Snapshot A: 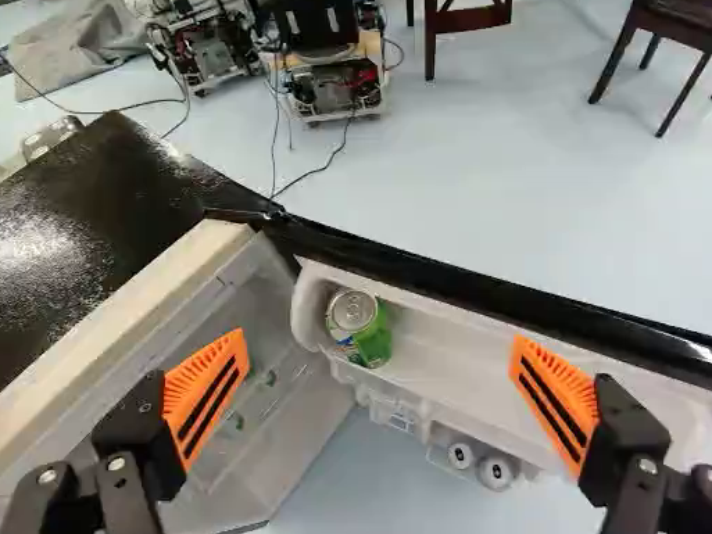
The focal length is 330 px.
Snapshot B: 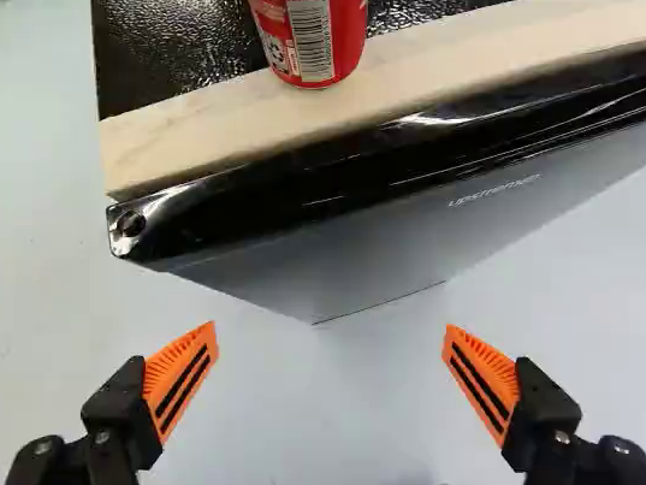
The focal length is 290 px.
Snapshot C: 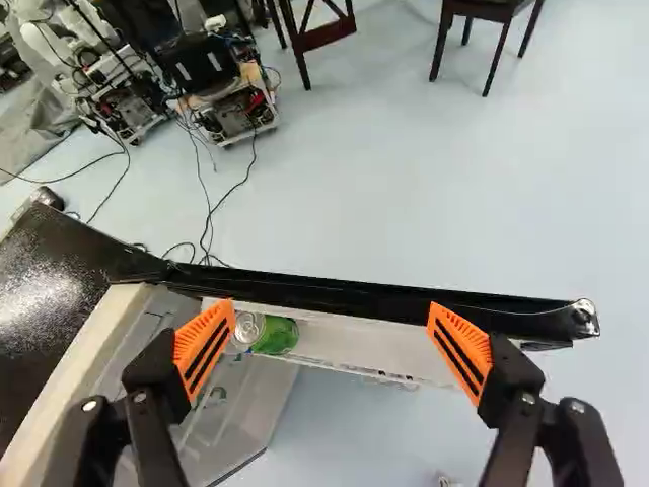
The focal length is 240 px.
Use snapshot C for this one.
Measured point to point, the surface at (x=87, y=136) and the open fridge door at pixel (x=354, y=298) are 123 inches apart.
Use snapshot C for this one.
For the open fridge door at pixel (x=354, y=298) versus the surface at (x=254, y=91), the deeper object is the surface at (x=254, y=91).
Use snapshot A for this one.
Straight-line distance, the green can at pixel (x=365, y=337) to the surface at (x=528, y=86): 76 inches.
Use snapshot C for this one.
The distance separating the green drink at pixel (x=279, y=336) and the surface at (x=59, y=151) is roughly 126 inches.
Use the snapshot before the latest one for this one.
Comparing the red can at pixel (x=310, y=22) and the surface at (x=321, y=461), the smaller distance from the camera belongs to the red can at pixel (x=310, y=22).
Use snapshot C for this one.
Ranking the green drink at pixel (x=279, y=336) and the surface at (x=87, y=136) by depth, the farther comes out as the surface at (x=87, y=136).
